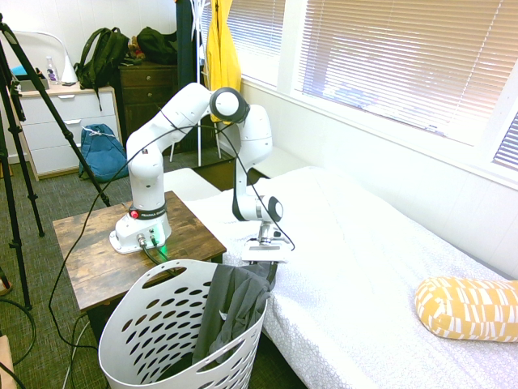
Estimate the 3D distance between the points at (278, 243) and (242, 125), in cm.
43.3
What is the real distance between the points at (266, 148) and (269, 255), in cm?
38.1
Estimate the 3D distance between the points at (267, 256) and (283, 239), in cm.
8.5
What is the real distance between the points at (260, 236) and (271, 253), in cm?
7.9
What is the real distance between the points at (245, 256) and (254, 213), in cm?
18.1
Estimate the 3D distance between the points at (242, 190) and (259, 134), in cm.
22.7
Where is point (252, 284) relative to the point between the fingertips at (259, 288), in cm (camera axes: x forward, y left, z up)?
2.8, 2.3, 0.4
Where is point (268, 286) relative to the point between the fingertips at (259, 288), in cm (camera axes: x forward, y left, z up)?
-2.6, -3.1, 1.3
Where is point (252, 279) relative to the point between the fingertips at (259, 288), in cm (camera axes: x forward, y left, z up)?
2.8, 2.6, 2.1
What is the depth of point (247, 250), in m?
1.218
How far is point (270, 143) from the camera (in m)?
1.086
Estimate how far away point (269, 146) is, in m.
1.083
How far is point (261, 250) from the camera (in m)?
1.180
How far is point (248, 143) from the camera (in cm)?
106.4
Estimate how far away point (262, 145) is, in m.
1.063
